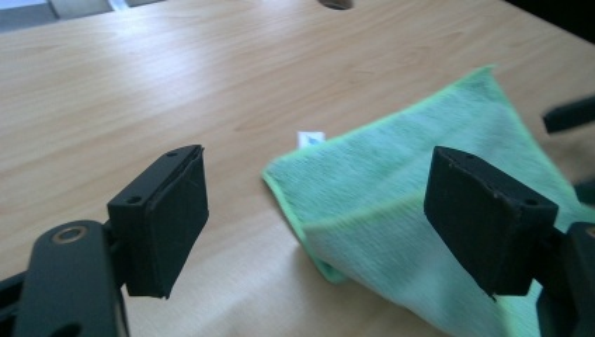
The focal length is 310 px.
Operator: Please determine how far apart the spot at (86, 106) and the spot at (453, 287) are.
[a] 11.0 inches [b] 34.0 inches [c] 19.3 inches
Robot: [a]
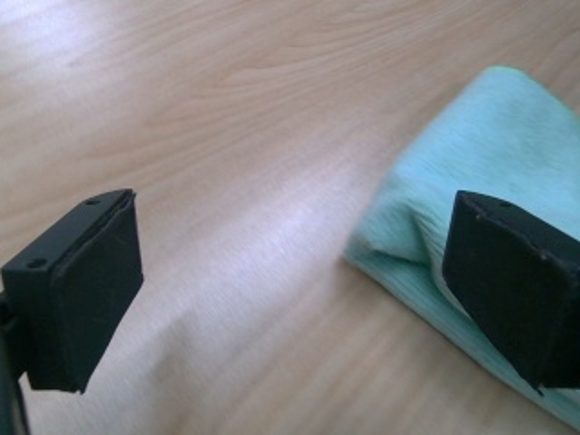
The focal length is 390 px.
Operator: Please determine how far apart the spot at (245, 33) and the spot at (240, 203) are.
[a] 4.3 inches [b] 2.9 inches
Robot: [a]
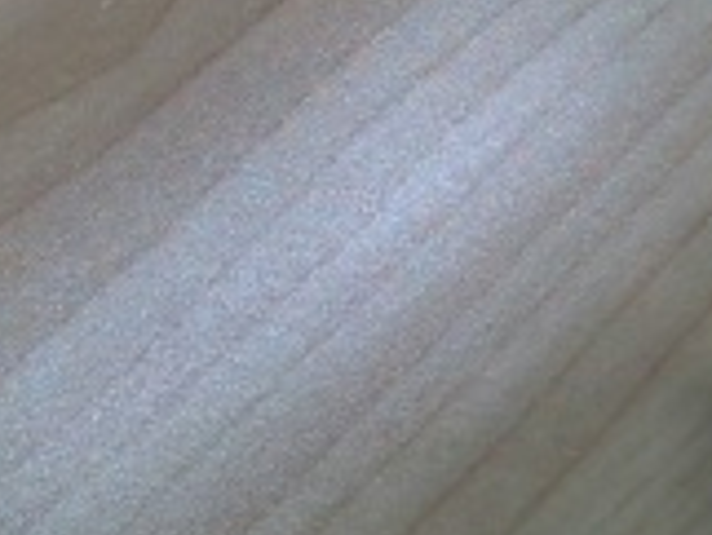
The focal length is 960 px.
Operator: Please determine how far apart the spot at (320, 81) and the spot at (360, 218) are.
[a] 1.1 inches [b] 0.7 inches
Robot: [b]
